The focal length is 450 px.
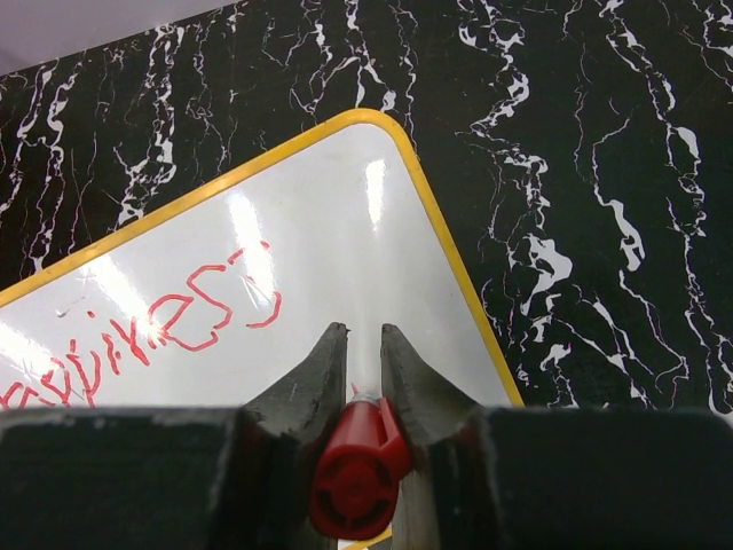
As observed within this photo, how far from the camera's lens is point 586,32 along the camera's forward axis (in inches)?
14.06

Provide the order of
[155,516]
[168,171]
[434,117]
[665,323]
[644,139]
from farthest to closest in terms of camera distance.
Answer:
1. [168,171]
2. [434,117]
3. [644,139]
4. [665,323]
5. [155,516]

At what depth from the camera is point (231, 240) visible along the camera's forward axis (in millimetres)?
191

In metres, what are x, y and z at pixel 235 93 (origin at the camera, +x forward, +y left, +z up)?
(0.433, 0.132, 0.181)

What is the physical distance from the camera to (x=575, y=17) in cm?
36.5

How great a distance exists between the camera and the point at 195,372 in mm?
204

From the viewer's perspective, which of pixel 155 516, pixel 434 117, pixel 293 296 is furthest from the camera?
pixel 434 117

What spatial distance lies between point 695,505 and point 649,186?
33.1cm

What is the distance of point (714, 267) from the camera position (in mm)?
276

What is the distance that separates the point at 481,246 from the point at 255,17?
1.150ft

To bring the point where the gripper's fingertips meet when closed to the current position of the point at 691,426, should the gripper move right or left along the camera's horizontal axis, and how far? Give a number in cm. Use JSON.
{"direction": "right", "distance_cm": 2.6}

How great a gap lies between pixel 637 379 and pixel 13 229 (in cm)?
56.0

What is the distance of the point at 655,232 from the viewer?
0.292 meters

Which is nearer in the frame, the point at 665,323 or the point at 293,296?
the point at 293,296

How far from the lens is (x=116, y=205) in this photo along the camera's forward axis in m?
0.421

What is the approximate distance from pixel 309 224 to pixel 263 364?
6.9cm

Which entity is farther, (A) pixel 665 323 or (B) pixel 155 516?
(A) pixel 665 323

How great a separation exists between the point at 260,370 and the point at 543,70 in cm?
31.8

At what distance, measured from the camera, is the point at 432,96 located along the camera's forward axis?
1.224 ft

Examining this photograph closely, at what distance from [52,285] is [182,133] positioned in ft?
0.934

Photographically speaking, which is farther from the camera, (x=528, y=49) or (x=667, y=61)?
(x=528, y=49)

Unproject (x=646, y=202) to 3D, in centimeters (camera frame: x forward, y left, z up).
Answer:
(30.0, -18.6, 5.2)

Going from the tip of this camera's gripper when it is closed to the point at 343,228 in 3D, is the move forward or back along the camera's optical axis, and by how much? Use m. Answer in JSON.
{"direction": "forward", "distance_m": 0.043}

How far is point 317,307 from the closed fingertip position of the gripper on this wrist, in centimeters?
5.7

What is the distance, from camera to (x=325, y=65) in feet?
1.362

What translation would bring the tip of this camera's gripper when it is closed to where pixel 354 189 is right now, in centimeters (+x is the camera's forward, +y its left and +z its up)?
(3.8, 0.5, 5.7)

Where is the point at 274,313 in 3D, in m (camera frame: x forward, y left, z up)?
(0.201, 0.043, -0.015)
